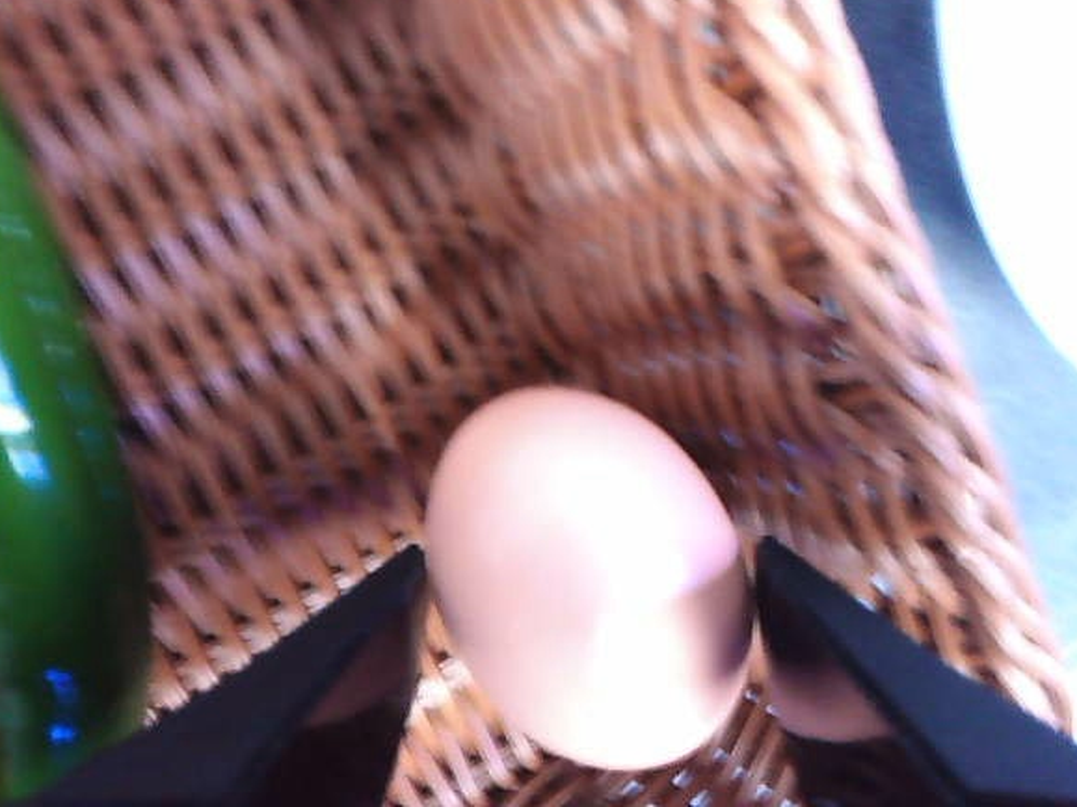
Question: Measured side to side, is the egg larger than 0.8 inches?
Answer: Yes

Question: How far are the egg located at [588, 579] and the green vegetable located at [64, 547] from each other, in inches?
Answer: ~2.5 inches

